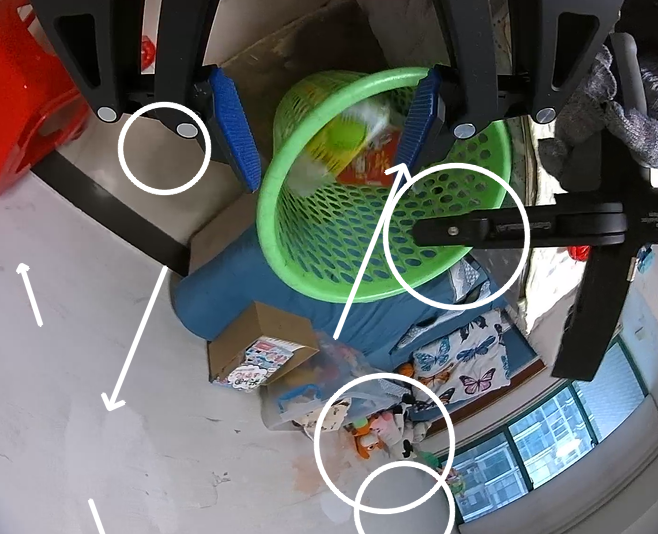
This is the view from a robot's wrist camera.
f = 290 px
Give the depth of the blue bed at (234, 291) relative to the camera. 70.2 centimeters
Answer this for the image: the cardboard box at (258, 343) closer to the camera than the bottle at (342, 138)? nope
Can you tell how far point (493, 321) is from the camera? 141.3 centimeters
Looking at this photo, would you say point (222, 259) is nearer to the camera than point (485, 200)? nope
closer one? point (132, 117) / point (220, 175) point (132, 117)
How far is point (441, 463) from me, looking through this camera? 196.6 centimeters
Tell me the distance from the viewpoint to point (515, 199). 29.7 centimeters
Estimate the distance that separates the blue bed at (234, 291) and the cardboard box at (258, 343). 14.7 centimeters
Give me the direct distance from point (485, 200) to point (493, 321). 138.2 centimeters
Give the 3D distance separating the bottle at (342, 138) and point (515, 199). 22.5 centimeters
